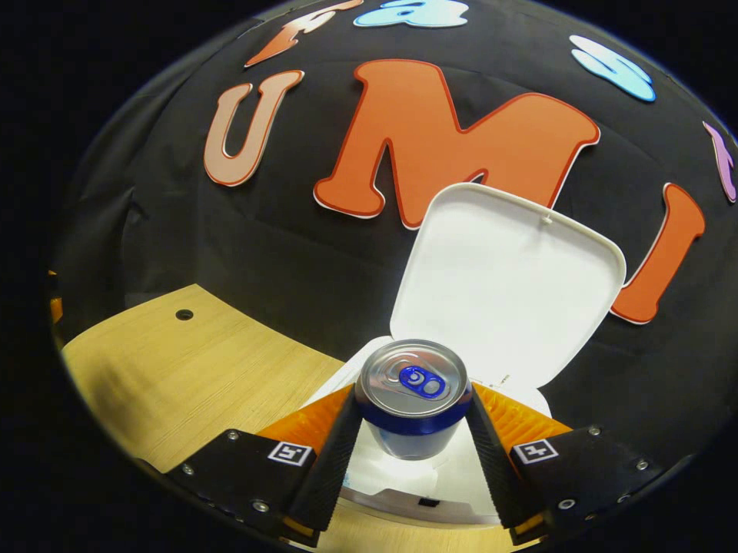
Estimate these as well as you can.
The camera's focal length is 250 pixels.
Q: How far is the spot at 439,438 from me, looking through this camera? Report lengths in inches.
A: 3.7 in
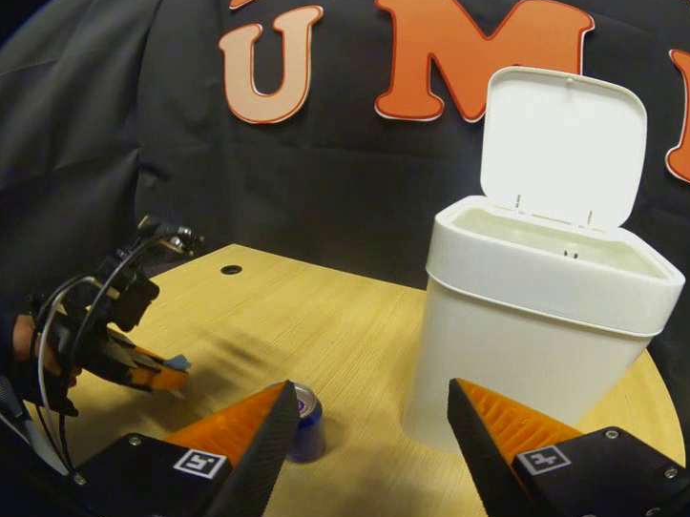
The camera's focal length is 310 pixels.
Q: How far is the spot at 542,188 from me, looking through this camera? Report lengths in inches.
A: 10.7 in
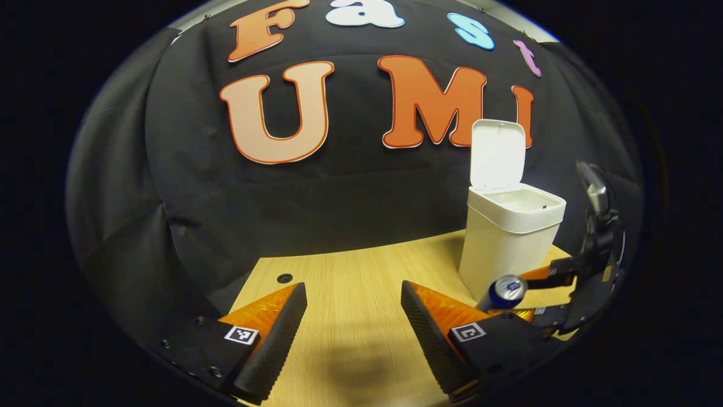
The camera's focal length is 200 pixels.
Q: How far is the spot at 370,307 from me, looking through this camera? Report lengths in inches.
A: 16.8 in
